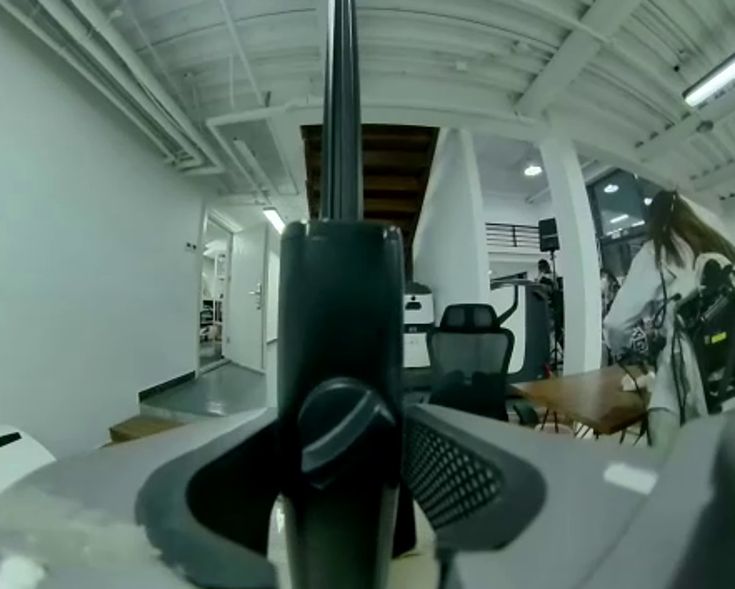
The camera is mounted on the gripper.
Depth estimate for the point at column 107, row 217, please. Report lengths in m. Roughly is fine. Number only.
1.16
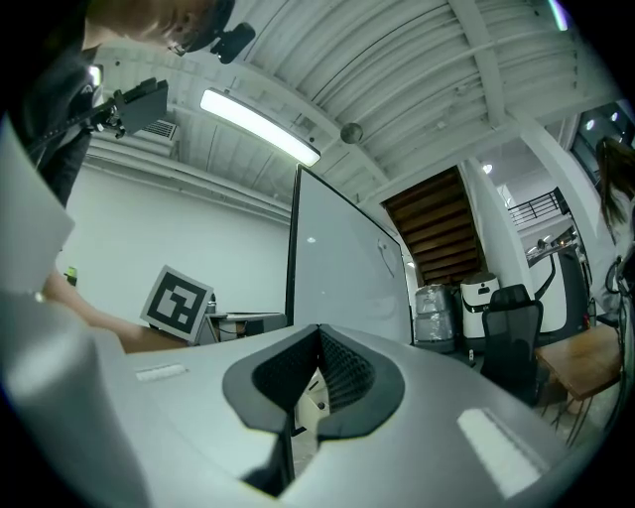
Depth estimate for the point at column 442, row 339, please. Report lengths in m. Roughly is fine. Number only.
1.61
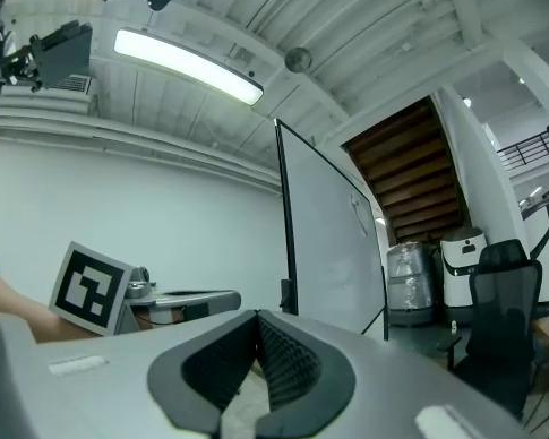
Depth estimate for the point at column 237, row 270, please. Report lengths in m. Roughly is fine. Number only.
2.08
